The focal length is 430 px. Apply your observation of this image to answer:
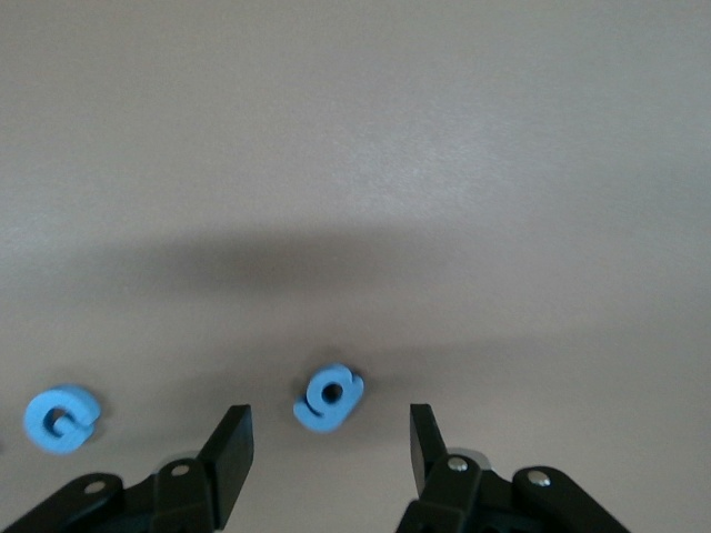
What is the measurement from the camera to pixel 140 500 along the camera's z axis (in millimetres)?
108

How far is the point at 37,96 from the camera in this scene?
0.633 feet

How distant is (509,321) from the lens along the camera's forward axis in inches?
8.22

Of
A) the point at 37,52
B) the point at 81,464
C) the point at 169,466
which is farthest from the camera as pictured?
the point at 81,464

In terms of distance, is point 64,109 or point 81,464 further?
point 81,464

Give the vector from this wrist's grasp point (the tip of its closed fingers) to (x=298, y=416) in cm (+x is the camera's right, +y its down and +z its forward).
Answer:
(-1.9, 1.3, 4.7)

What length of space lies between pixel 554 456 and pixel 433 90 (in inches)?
7.51

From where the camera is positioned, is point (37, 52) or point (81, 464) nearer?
point (37, 52)

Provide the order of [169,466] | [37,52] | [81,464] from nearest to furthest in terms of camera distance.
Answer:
[169,466] < [37,52] < [81,464]

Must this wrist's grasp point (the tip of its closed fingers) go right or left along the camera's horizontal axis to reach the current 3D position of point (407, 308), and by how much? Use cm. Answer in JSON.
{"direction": "right", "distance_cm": 3.4}

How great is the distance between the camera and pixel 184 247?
0.203m

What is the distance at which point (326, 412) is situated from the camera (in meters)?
0.210

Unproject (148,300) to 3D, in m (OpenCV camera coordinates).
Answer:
(-0.101, 0.015, 0.206)

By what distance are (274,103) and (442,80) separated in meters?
0.077

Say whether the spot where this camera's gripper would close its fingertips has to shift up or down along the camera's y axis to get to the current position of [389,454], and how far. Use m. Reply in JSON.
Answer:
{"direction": "down", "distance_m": 0.035}

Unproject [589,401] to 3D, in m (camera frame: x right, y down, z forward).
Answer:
(0.116, 0.067, 0.214)

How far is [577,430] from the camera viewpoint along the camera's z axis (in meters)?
0.216

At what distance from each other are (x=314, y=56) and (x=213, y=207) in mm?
83

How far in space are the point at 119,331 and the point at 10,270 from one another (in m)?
0.058

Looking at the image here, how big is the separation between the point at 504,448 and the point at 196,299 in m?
0.171

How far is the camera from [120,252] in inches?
7.98

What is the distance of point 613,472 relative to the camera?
21.9 cm

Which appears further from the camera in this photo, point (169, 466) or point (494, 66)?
point (494, 66)

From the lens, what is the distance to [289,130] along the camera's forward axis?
0.196 metres

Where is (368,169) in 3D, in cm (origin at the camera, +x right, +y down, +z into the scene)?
(0.5, -4.6, 19.9)

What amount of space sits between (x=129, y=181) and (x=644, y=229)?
0.244m

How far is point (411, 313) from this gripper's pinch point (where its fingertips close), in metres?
0.069
